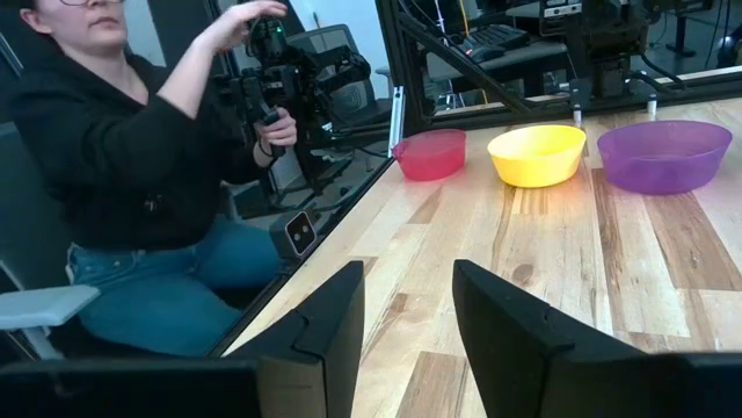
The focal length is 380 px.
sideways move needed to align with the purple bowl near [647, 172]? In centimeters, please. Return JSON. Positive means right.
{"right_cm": 27.2}
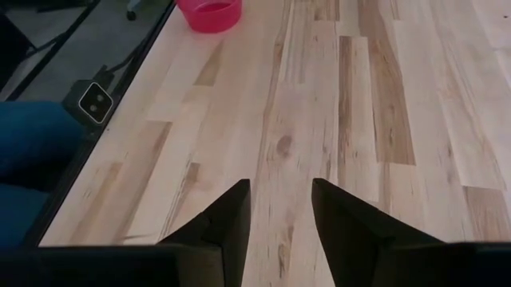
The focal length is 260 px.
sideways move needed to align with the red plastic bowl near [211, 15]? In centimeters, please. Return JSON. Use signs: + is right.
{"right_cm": -9.3}
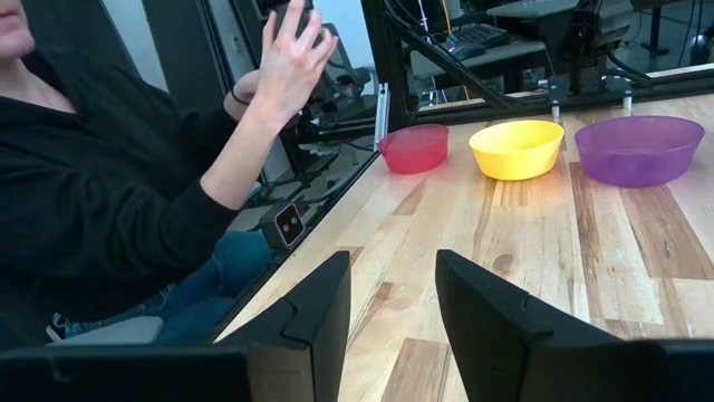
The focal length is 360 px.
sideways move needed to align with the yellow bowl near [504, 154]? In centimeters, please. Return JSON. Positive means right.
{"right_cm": 16.5}
